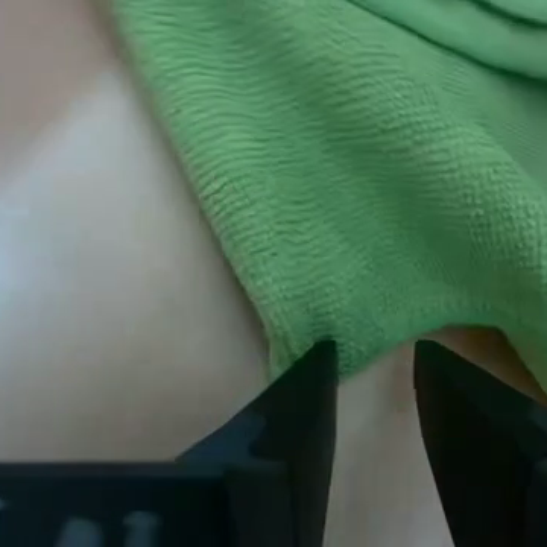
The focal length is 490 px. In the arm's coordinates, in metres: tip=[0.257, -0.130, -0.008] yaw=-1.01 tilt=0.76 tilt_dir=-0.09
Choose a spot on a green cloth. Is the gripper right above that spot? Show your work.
Green cloth: pixel (392, 128)
Spot straight below the gripper: (366, 365)
Gap right in the image ≈ 0.000 m
Gap up in the image ≈ 0.052 m
Image right, in the arm's axes = (cos(yaw), sin(yaw)) = (cos(-1.01), sin(-1.01)) = (0.532, -0.847)
Image up, in the arm's axes = (-sin(yaw), cos(yaw)) = (0.847, 0.532)
Move = gap right × image right + gap up × image up = 0.000 × (0.532, -0.847) + 0.052 × (0.847, 0.532) = (0.044, 0.028) m
Target = tip + move = (0.257, -0.130) + (0.044, 0.028) = (0.301, -0.102) m
Length of the move = √(0.044² + 0.028²) = 0.052 m
Lined up (within 0.02 m)? 0.052 ≥ 0.02, so no
